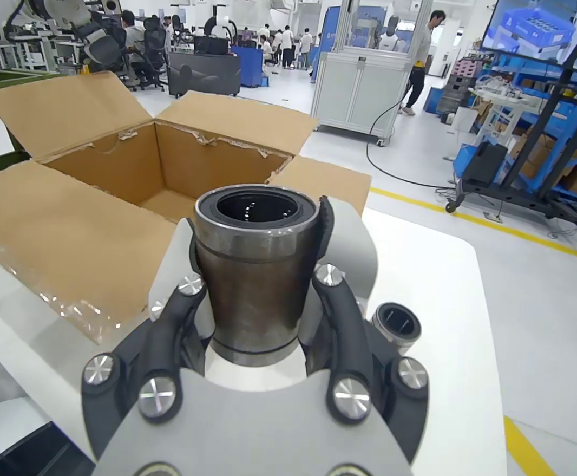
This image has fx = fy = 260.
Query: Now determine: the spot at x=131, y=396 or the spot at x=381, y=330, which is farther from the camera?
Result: the spot at x=381, y=330
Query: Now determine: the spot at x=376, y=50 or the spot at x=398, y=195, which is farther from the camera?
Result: the spot at x=376, y=50
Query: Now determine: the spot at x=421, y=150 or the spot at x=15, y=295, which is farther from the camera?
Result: the spot at x=421, y=150
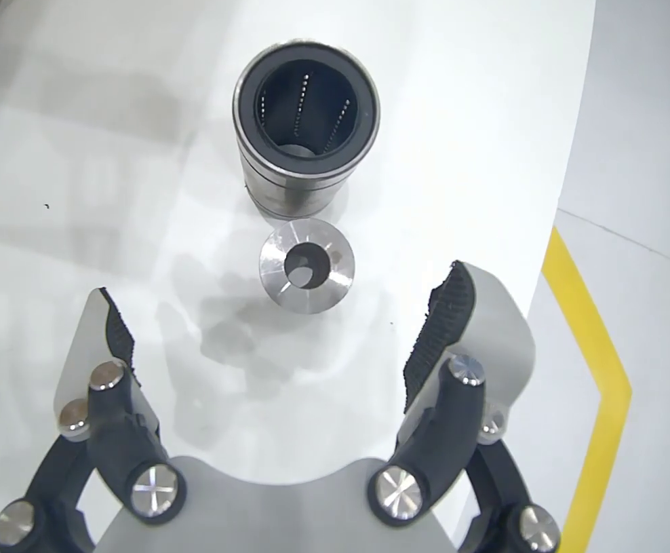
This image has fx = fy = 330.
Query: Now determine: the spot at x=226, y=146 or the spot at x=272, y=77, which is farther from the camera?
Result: the spot at x=226, y=146
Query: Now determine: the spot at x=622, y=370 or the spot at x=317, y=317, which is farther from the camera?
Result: the spot at x=622, y=370
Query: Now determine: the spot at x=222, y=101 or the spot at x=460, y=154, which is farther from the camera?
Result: the spot at x=460, y=154
